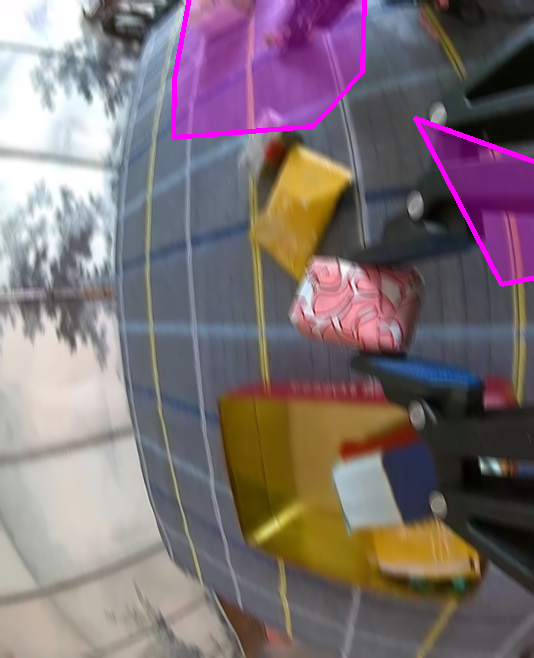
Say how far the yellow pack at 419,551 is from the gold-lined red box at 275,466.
16.8 cm

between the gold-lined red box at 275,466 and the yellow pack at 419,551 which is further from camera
The gold-lined red box

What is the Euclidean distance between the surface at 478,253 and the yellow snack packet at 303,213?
13.4 cm

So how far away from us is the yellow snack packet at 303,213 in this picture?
22.4 cm

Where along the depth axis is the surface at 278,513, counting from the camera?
29.5 cm

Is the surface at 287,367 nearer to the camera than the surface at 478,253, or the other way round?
The surface at 478,253

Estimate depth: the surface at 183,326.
37.3 cm

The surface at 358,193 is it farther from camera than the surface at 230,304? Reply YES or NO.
NO

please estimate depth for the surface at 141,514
91.4 cm

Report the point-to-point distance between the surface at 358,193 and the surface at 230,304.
16.8 cm

